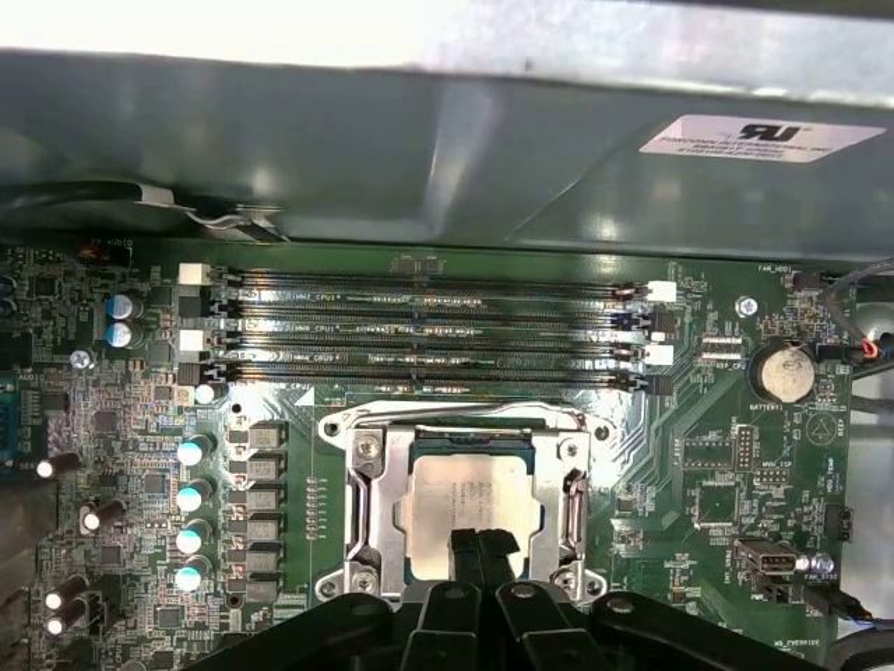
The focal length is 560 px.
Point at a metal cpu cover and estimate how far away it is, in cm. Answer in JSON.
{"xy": [507, 467], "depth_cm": 18.6}
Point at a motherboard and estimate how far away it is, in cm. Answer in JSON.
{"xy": [215, 397], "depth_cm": 18.4}
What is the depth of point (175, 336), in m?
0.183
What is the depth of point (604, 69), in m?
0.068
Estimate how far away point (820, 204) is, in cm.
12.2
